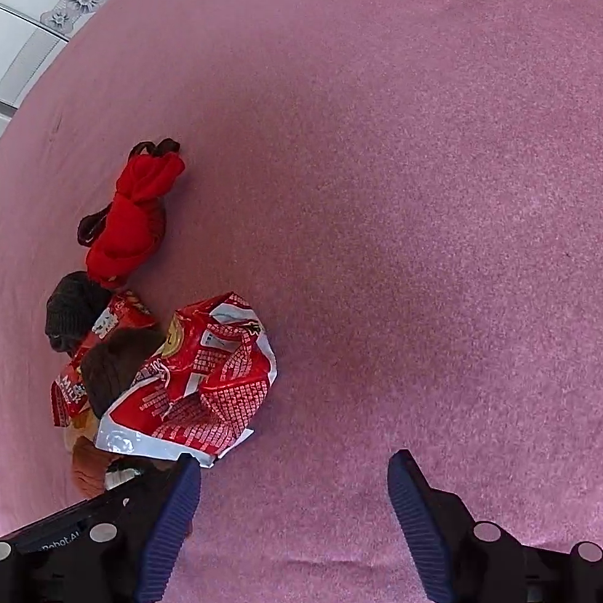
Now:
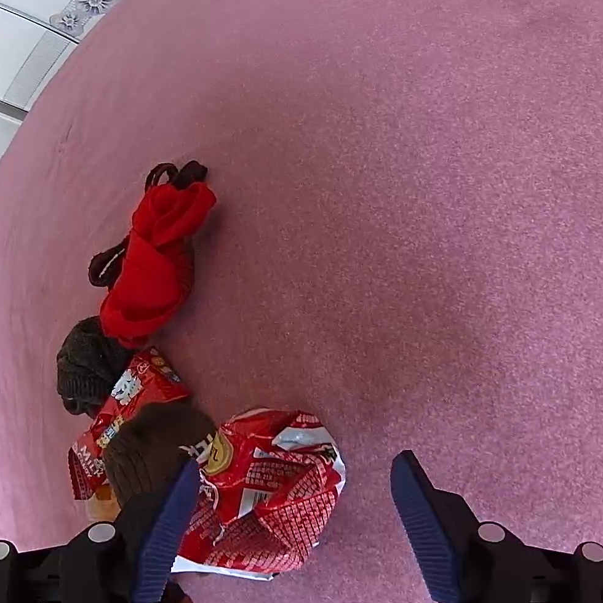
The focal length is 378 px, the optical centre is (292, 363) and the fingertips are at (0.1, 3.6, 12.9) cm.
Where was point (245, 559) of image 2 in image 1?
[186, 430]
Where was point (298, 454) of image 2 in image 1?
[230, 326]
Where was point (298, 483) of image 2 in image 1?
[231, 357]
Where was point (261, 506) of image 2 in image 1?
[203, 385]
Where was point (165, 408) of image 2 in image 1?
[136, 331]
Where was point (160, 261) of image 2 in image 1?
[138, 213]
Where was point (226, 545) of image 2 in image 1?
[171, 420]
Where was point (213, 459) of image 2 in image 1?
[168, 343]
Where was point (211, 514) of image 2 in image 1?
[163, 396]
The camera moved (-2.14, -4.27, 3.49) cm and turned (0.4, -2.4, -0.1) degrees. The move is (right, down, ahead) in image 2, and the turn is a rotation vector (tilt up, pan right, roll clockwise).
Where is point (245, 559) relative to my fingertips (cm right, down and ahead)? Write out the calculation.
In image 1: (186, 430)
Lens distortion: too large to triangulate
Depth by eye ≈ 12.8 cm
Right of the camera ≈ -1.8 cm
Down from the camera ≈ 7.4 cm
Offset = (right, down, depth) - fingertips = (-1.8, 7.4, 12.8) - (0.1, 3.6, 12.9) = (-1.9, 3.8, -0.1) cm
Between the fingers? no
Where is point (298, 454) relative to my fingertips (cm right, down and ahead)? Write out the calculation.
In image 1: (230, 326)
Lens distortion: small
Without the rotation = (230, 326) rotated by (-0.4, 2.4, 0.1) degrees = (246, 329)
Parallax in y = 329 - 454 = -125 px
Pixels from centre = 329 - 363 = -34 px
Depth = (focal length · move down - pixels from centre · move ahead) / parallax = (378 · (-4.27) - (-34) · 3.49) / (-125) = (-1614.06 - (-118.66)) / (-125) = -1495.4 / (-125) = 12.0 cm
Right of the camera = (x - centre x) · depth / focal length = (298 - 292) · 12.0 / 378 = 0.2 cm
Down from the camera = (y - centre y) · depth / focal length = (454 - 363) · 12.0 / 378 = 2.9 cm
Offset = (right, down, depth) - fingertips = (0.2, 2.9, 12.0) - (0.1, 3.6, 12.9) = (0.1, -0.7, -0.9) cm
Between the fingers? yes
